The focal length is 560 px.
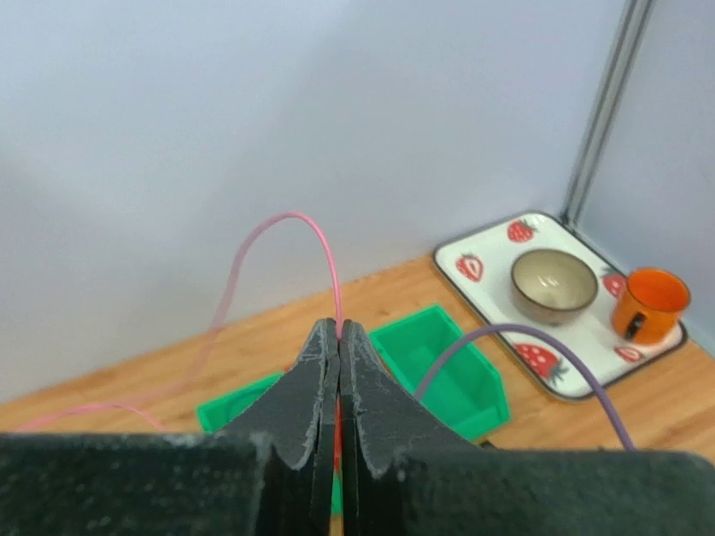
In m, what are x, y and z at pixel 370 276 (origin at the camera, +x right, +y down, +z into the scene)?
(0.021, 0.014, 0.957)

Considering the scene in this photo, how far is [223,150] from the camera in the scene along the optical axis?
67.9cm

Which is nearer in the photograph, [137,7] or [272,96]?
[137,7]

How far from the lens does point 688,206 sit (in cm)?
86.4

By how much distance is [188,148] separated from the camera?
2.154 feet

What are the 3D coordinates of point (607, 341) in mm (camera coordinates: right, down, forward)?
(380, 112, 850)

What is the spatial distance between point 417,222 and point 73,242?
0.52m

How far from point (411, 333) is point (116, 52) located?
0.51m

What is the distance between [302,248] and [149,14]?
39.7 cm

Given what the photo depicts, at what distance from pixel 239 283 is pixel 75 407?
28.9 centimetres

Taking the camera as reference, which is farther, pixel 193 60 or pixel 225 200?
pixel 225 200

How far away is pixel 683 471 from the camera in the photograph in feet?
0.11

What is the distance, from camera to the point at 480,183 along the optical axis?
3.084 feet

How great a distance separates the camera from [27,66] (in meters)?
0.52

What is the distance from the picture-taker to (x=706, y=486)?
1.26 inches

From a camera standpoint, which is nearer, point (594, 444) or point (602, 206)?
point (594, 444)

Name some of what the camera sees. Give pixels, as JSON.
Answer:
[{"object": "pink cable", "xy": [301, 220]}]

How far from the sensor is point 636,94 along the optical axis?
0.89m
